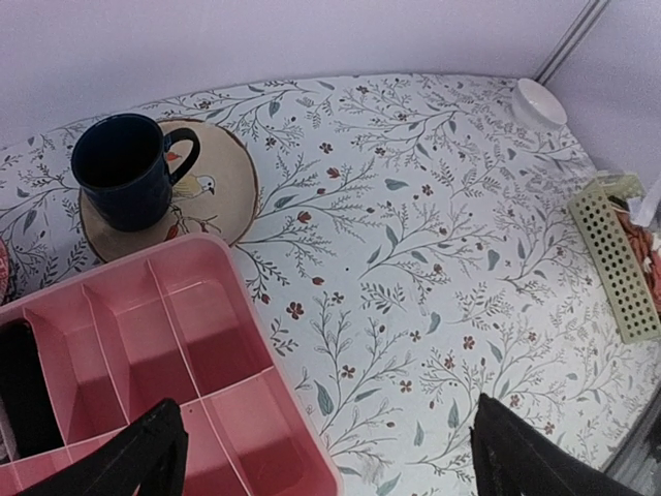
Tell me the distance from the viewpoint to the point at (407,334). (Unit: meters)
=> 0.355 meters.
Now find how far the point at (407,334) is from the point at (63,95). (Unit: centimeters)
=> 50.4 centimeters.
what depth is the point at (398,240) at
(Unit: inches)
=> 15.8 inches.
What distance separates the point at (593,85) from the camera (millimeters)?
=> 583 millimeters.
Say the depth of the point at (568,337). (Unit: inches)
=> 15.8 inches.
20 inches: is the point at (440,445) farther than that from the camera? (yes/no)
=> No.
